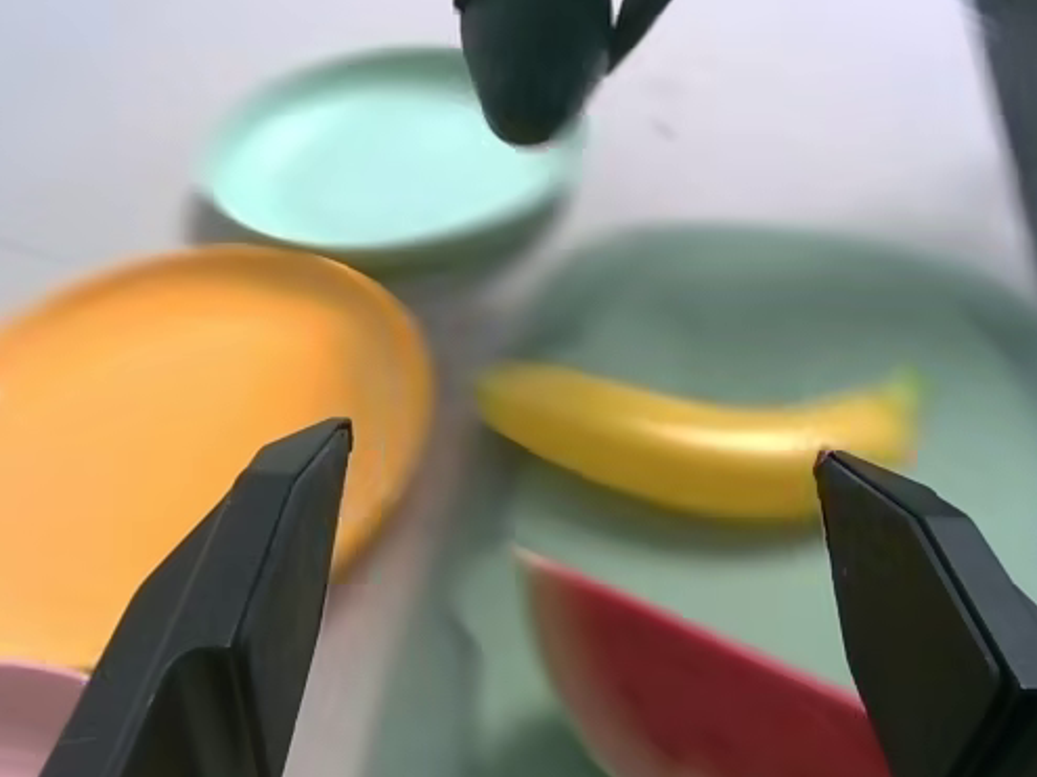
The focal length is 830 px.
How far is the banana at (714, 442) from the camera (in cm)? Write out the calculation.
True size ≈ 14.2 cm
Edge pixels: (506, 437), (912, 448)
Size in the image = √((912 − 506)² + (448 − 437)²) = 406 px
Distance = focal length × true size ÷ size in the image = 830 × 14.2 ÷ 406 = 29.0 cm
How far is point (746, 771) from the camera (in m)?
0.18
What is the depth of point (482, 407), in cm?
30.5
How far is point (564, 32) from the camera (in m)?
0.30
